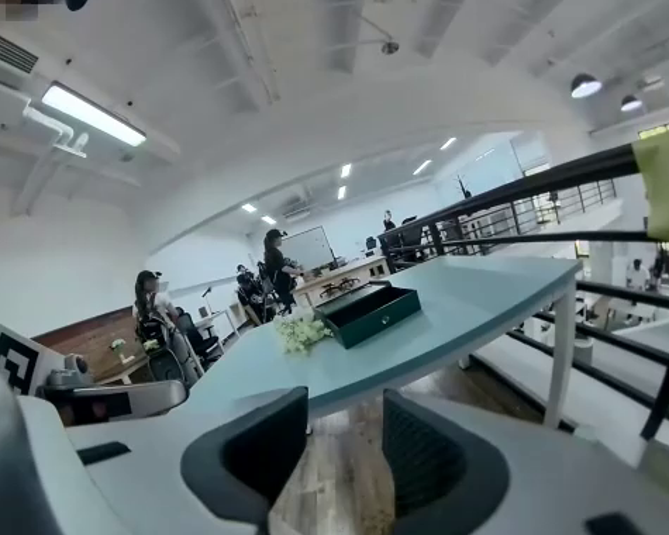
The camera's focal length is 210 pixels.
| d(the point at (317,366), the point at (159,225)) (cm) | 374 |
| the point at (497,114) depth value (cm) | 270 |
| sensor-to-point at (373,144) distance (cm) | 276 |
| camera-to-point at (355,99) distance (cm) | 268 |
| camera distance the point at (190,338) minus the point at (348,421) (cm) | 191 |
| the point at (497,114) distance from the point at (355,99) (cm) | 244 |
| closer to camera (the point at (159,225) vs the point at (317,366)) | point at (317,366) |
